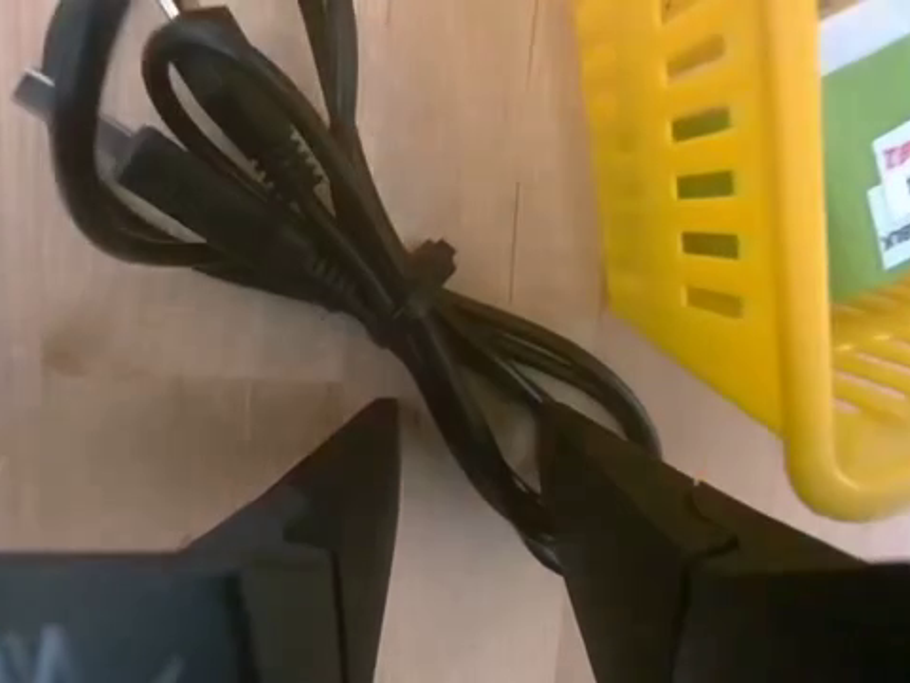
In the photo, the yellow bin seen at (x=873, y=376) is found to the right of the gripper.
